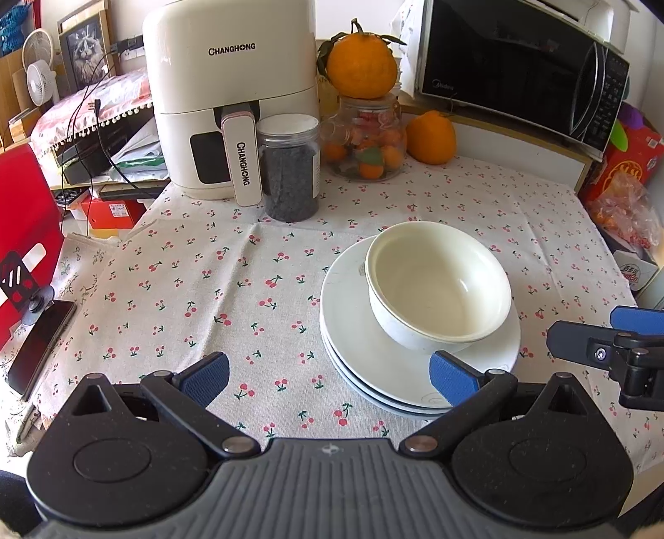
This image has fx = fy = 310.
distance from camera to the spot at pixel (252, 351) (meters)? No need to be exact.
0.26 m.
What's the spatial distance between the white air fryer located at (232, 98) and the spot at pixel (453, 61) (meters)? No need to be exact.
0.38 m.
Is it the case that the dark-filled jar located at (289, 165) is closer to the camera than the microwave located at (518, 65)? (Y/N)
Y.
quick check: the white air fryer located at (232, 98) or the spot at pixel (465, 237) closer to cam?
The spot at pixel (465, 237).
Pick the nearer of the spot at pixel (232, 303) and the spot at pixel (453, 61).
The spot at pixel (232, 303).
